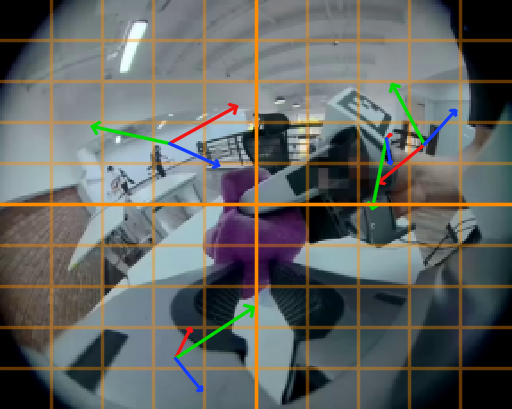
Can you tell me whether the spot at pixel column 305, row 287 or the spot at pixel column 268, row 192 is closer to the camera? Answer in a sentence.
It looks like the spot at pixel column 305, row 287 is nearer.
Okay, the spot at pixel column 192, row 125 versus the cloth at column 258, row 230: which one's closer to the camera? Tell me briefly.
The cloth at column 258, row 230, I think.
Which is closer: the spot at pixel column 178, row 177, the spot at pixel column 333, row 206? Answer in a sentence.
The spot at pixel column 333, row 206 is the nearer one.
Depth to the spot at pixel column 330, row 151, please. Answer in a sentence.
The depth is 9.9 centimeters.
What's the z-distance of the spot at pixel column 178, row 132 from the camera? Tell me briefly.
Looks like 451.3 centimeters.
